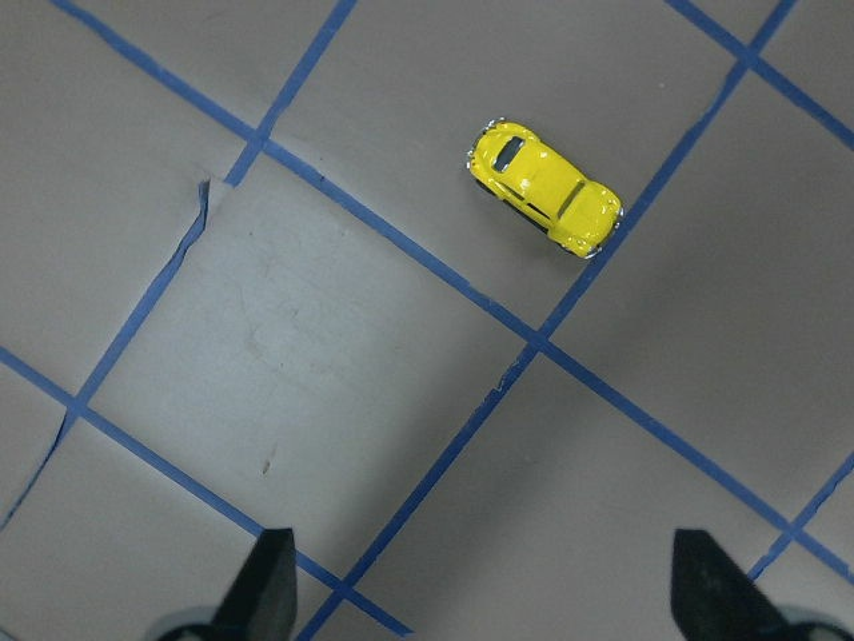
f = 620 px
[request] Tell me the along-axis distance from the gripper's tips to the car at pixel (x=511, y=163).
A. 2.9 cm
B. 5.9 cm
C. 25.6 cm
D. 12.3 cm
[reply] C
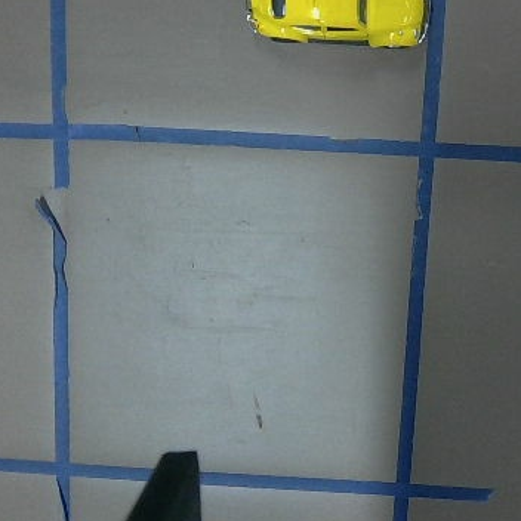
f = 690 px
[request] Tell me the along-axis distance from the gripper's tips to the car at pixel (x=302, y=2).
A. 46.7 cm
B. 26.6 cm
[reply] B
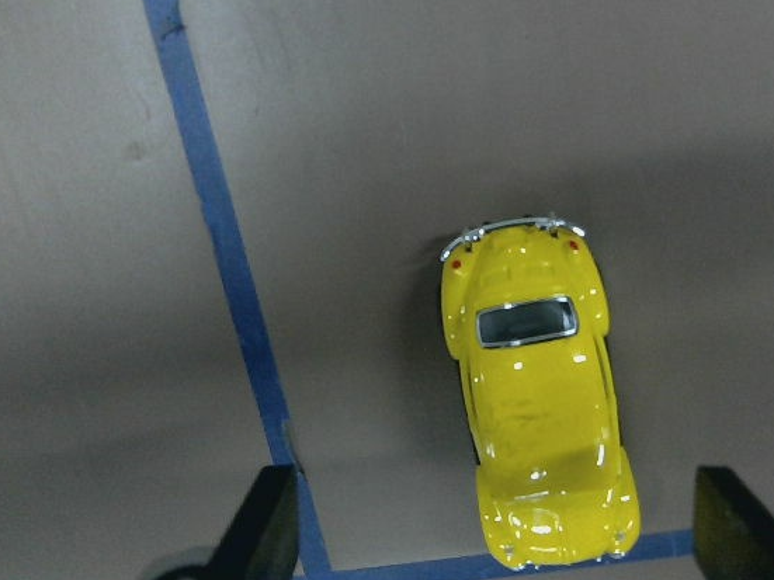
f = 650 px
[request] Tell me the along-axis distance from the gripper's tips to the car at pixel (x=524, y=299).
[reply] 1.8 cm
